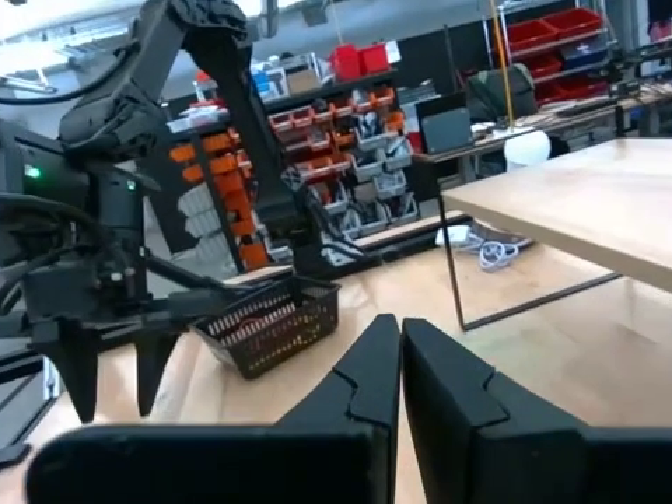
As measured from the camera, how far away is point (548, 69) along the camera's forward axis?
358.3cm

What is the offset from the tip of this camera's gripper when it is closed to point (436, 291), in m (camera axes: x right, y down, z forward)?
(0.112, 0.031, 0.461)

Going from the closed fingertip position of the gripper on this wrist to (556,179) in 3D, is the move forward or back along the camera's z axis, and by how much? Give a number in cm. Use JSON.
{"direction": "forward", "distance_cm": 24.1}

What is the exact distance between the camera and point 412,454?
1.060 ft

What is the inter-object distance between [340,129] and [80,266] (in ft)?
6.247

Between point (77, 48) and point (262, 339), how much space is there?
430.5 cm

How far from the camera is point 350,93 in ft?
6.829

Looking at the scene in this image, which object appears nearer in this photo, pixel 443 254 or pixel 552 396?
pixel 552 396

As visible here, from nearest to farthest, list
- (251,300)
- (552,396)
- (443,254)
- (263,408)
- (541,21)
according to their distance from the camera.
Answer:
1. (552,396)
2. (263,408)
3. (251,300)
4. (443,254)
5. (541,21)

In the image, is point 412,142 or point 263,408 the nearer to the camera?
point 263,408

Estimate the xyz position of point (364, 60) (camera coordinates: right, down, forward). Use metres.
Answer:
(0.133, -0.872, 2.070)

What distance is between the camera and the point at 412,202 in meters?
2.286

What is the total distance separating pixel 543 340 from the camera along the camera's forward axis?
1.331ft

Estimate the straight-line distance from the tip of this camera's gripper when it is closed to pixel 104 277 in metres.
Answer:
0.296

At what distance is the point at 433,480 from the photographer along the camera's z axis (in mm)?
74

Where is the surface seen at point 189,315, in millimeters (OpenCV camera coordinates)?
(-118, 51, 371)

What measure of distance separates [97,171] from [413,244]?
46.8 cm

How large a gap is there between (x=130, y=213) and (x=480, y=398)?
38.5 centimetres

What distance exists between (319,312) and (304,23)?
12.661 feet

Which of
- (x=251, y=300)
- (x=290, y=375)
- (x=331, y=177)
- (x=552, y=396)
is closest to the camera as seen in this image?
(x=552, y=396)

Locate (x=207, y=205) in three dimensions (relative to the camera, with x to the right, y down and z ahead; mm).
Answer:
(-704, -259, 2539)

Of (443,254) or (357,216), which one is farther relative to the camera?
(357,216)

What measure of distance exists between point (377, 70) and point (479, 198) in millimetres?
1884

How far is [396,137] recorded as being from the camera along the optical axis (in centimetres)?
215.6

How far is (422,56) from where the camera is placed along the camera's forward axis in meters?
3.789

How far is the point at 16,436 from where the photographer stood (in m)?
0.513

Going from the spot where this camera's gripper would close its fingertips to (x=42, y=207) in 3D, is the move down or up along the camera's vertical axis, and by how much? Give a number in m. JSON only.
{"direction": "up", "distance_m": 0.051}
